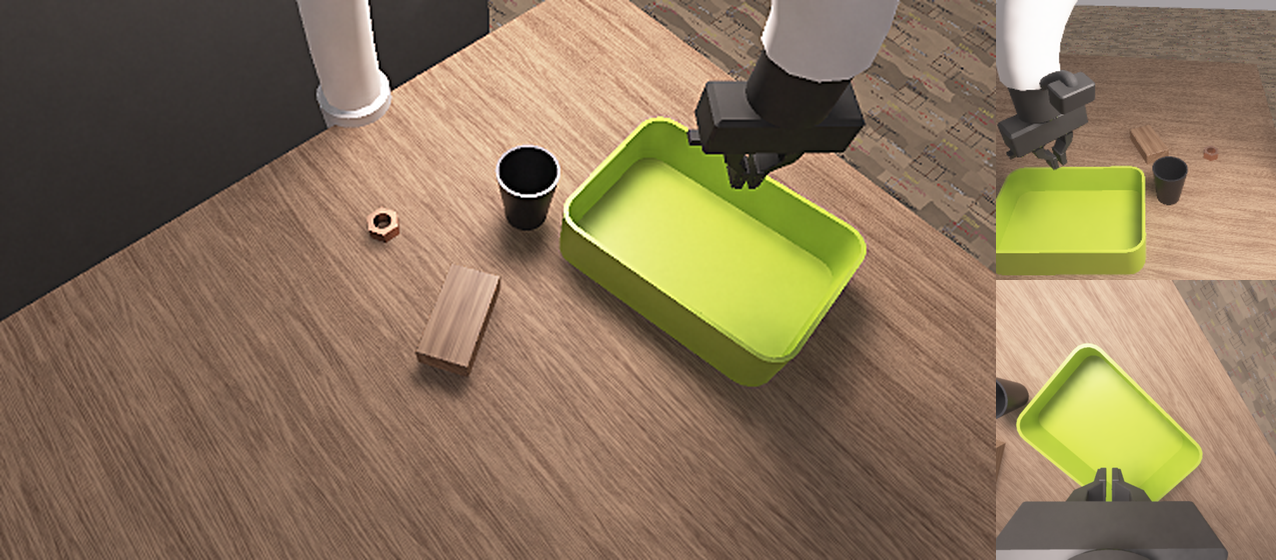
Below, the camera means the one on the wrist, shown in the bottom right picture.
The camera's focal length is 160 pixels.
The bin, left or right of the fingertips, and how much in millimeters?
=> 5 mm left
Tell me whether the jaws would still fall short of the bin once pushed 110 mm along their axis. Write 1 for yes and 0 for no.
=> 1
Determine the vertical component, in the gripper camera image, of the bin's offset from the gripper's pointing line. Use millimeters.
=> 13 mm up
